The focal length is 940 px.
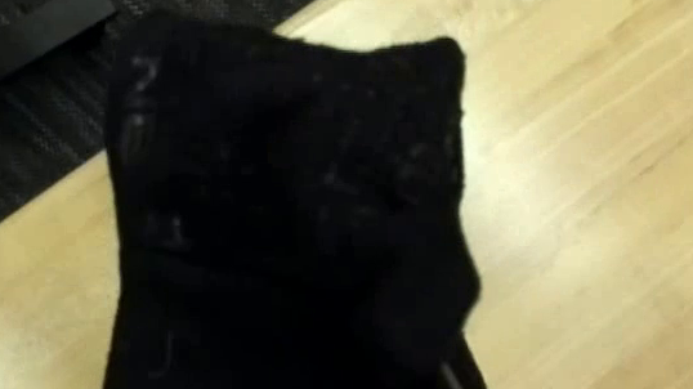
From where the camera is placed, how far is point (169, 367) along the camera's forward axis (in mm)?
172

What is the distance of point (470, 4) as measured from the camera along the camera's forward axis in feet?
1.295

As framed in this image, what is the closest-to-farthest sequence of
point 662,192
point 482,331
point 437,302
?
point 437,302 → point 482,331 → point 662,192

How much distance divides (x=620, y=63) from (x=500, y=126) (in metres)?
0.056

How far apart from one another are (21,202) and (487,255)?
0.984 meters

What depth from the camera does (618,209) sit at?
0.392 metres

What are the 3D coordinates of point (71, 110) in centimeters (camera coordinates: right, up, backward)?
(-37.5, 11.6, -127.0)

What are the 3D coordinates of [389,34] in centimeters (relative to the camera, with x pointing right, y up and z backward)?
(1.6, 6.2, -38.5)

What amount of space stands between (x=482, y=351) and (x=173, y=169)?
22.6 cm

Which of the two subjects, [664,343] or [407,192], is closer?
[407,192]

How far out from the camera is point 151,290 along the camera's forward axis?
6.67 inches

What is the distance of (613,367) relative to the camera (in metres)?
0.379

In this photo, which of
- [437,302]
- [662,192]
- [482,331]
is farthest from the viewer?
[662,192]

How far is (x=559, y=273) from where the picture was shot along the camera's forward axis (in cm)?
38.1

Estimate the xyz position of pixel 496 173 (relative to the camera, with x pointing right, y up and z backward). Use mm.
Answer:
(57, 7, -384)

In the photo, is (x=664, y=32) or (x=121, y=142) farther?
(x=664, y=32)

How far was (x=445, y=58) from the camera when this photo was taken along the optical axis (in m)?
0.166

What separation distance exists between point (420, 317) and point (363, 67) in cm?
4.4

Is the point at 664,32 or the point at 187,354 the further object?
the point at 664,32

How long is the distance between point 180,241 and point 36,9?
1.223 metres

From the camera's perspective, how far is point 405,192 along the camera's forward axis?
16.0cm

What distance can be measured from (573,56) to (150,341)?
0.272 metres

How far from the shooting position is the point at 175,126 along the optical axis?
0.552 feet
